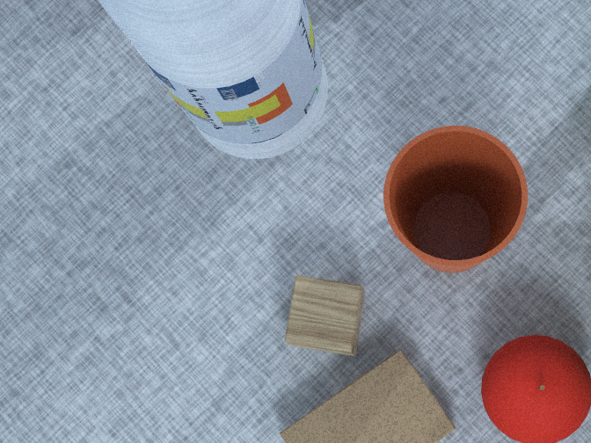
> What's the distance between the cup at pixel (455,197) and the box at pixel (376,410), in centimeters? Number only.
14
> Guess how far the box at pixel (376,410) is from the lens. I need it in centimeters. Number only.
68
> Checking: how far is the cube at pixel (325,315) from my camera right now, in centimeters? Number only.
68
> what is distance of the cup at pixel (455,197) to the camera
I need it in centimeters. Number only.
72
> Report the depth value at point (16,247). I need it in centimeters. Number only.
75
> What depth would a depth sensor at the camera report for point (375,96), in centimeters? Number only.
74
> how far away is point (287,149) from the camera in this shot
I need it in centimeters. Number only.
73
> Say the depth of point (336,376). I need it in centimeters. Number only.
71
